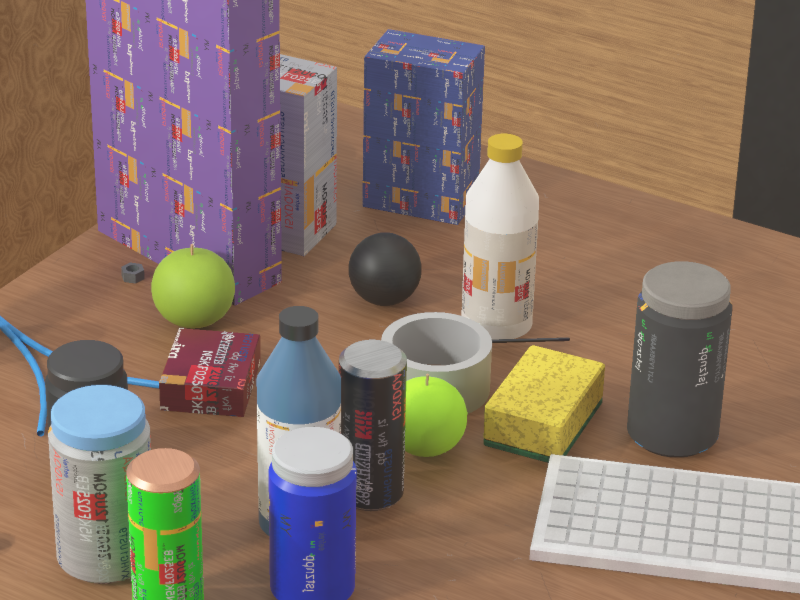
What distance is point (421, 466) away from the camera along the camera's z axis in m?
1.96

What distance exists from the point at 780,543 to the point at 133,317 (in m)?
0.64

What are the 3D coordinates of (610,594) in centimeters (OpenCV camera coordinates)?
(16.1, 22.5, 181.9)

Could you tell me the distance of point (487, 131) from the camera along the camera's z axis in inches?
174.73

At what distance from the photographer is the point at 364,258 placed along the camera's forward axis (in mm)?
2136

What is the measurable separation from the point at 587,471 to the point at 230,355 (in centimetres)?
33.1

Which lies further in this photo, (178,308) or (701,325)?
(178,308)

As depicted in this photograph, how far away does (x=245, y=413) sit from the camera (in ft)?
6.62

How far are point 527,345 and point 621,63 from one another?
264.8 cm

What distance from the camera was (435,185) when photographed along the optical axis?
228.7 cm

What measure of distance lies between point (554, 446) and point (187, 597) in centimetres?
35.9

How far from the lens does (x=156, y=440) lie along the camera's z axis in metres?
1.98

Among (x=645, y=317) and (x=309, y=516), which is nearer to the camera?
(x=309, y=516)

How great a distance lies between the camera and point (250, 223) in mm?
2138

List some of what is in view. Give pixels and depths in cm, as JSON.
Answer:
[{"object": "bottle", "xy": [501, 243], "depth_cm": 207.3}]

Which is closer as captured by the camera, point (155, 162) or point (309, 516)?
point (309, 516)

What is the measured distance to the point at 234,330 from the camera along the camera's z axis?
213.1 centimetres

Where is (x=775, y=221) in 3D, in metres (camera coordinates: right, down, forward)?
(0.574, -0.120, 3.640)
